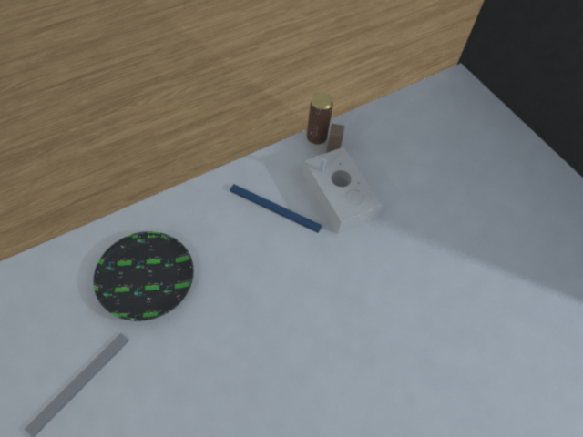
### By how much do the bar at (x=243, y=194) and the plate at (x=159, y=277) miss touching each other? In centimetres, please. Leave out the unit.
17.5

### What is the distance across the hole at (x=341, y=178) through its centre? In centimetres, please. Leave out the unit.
4.7

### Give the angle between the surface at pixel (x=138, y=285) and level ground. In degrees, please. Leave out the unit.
0

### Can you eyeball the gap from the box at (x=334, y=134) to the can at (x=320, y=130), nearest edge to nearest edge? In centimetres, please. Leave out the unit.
0.8

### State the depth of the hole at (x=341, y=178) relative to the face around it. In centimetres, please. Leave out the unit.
5.0

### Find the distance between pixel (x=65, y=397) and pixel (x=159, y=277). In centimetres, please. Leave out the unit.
28.1

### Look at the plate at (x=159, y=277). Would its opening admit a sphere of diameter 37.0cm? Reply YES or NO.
NO

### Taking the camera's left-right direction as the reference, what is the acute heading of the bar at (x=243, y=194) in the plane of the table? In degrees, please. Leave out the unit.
27

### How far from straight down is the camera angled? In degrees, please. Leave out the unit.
32

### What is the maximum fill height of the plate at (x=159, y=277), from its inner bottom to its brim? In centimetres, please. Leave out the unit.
1.5

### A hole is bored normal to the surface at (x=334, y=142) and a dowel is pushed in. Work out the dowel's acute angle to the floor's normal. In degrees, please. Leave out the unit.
90

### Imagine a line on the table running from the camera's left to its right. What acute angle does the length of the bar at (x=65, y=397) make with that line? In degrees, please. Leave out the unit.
52

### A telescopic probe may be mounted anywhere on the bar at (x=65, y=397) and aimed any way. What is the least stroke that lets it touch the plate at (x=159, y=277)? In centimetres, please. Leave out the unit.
2.6

